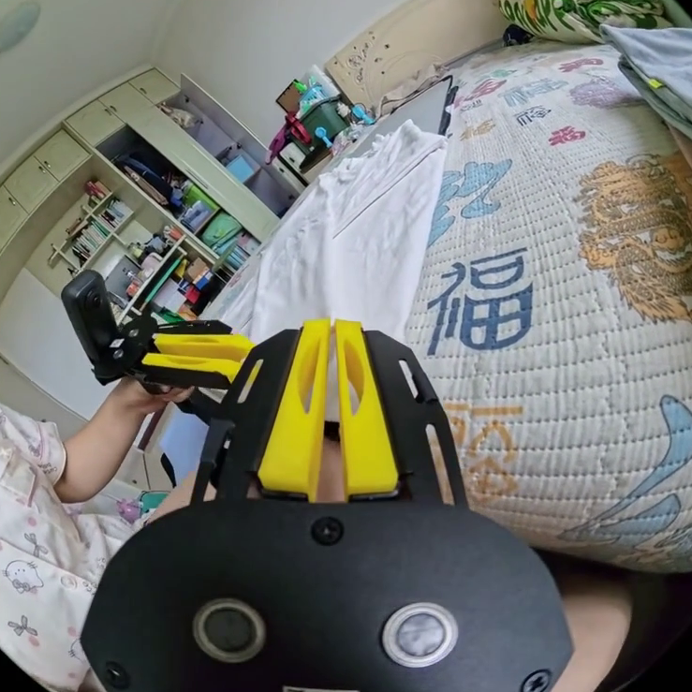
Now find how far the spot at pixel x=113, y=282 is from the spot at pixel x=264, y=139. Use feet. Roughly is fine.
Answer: 11
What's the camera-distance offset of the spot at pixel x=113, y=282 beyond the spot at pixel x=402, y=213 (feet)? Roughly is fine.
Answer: 9
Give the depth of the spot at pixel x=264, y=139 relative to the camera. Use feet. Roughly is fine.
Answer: 12
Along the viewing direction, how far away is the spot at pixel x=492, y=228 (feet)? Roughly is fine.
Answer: 1
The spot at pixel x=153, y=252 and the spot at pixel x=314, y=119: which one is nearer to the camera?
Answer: spot at pixel x=314, y=119
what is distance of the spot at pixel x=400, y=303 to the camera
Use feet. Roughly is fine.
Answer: 1
